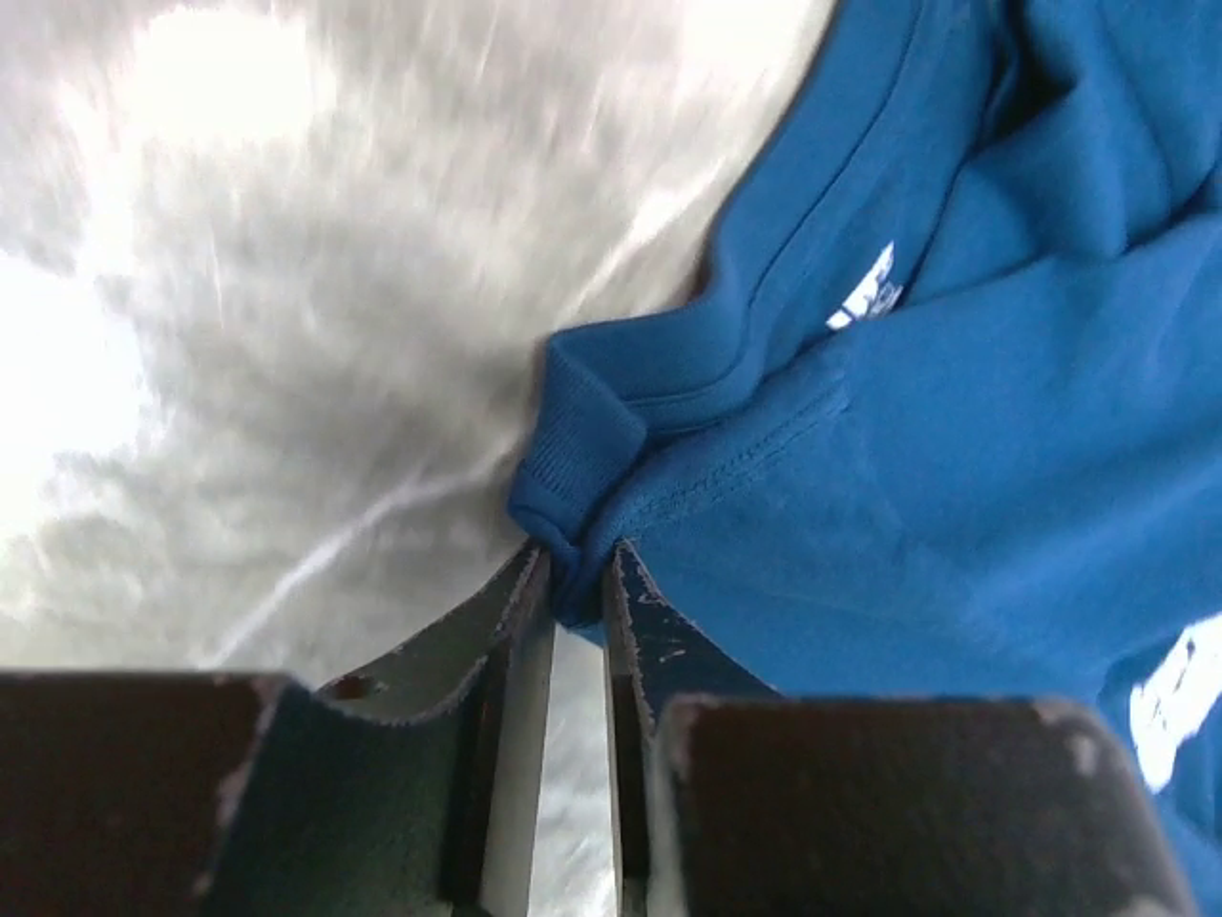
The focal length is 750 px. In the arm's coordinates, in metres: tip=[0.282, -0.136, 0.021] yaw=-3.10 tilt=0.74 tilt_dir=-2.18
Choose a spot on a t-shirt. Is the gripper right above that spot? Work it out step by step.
T-shirt: pixel (909, 459)
Going straight down, the gripper lands at: (572, 547)
Gap right in the picture ≈ 0.090 m
Gap up in the picture ≈ 0.007 m
Picture right, in the arm's axes = (cos(yaw), sin(yaw)) = (cos(-3.10), sin(-3.10)) = (-0.999, -0.042)
Picture up, in the arm's axes = (-sin(yaw), cos(yaw)) = (0.042, -0.999)
Move = gap right · picture right + gap up · picture up = 0.090 · (-0.999, -0.042) + 0.007 · (0.042, -0.999) = (-0.090, -0.011) m
Target = tip + move = (0.282, -0.136) + (-0.090, -0.011) = (0.192, -0.147) m
Length of the move = √((-0.090)² + (-0.011)²) = 0.091 m
Lined up (within 0.02 m)? 0.091 ≥ 0.02, so no
